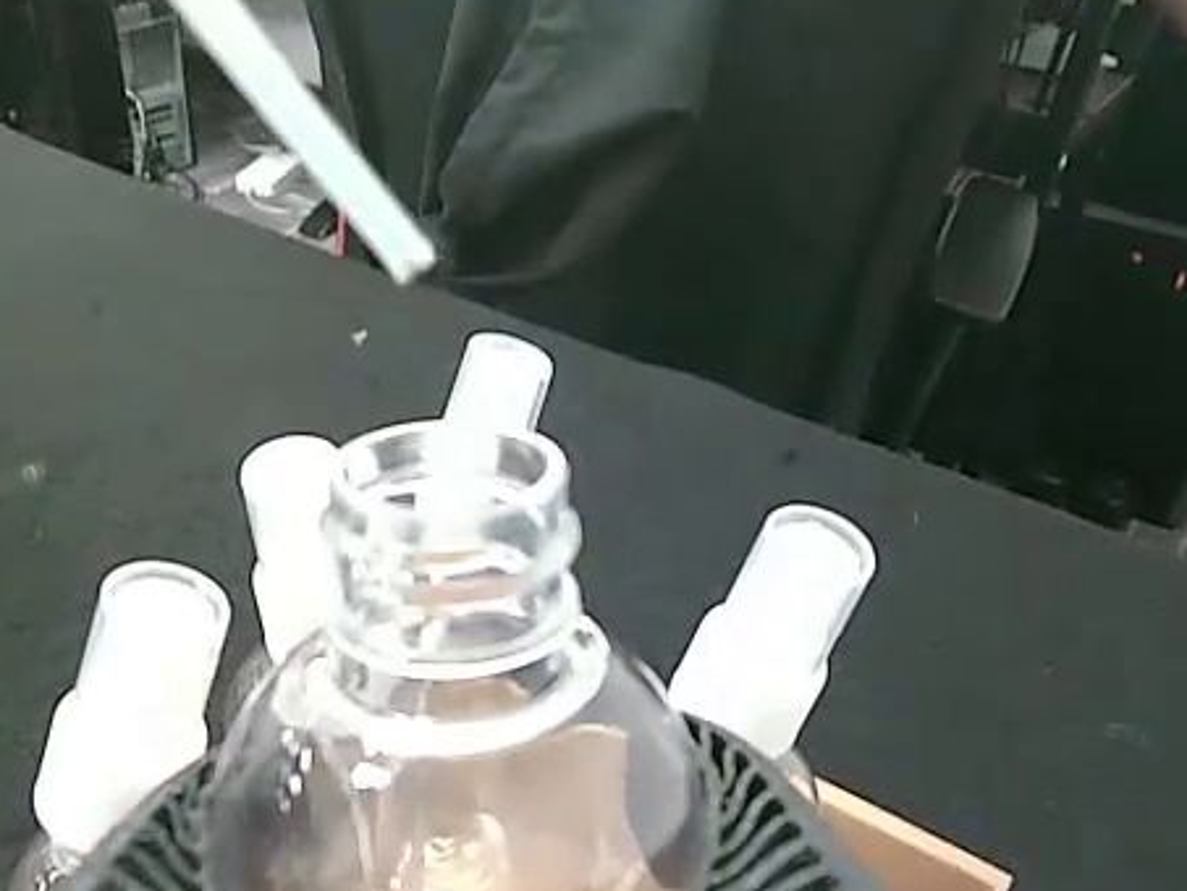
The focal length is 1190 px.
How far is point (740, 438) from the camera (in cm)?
43.2
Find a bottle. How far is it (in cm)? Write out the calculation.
Location: (475, 855)
Edge pixels: (273, 801), (700, 801)
Apparent size = 700 - 273 = 427 px
Physical size ≈ 3.9 cm
Depth = focal length × physical size / apparent size = 1190 × 3.9 / 427 = 10.9 cm
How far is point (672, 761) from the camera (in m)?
0.11
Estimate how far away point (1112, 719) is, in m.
0.34
